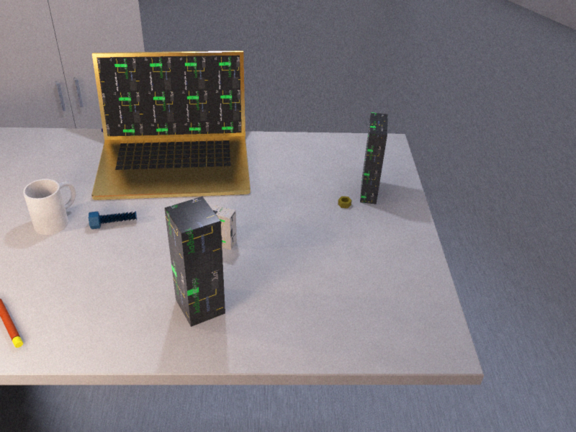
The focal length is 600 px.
- Compute the depth of the point at <505, 268> in camera coordinates. Reply in plain English.
- In this image, the depth of the point at <505, 268> is roughly 228 centimetres.
- Give me the depth of the mug at pixel <50, 207>. Reply in plain English.
- The scene depth at the mug at pixel <50, 207> is 118 centimetres.
- Measure how far the mug at pixel <50, 207> and the box at pixel <196, 259> are from each other. Reply in plain English.
- Straight-line distance, the mug at pixel <50, 207> to the box at pixel <196, 259>: 40 centimetres.
- Relative to the camera, is the box at pixel <196, 259> farther off than the laptop at pixel <171, 124>? (Y/N)
- N
- Is it the point at <56, 146> or the point at <96, 212> that's closer to the camera? Reply in plain English.
- From the camera's viewpoint, the closer of the point at <56, 146> and the point at <96, 212> is the point at <96, 212>.
- Can you measure the point at <15, 57> to the point at <105, 230>? Reply in plain English.
- distance from the point at <15, 57> to the point at <105, 230> is roughly 99 centimetres
- What's the straight distance from the point at <38, 205> over to the laptop at pixel <171, 124>? Reply in plain English.
- Straight-line distance, the point at <38, 205> to the laptop at pixel <171, 124>: 42 centimetres.
- What's the depth of the point at <38, 205> in this frame? Reply in plain English.
- The distance between the camera and the point at <38, 205> comes out to 117 centimetres.
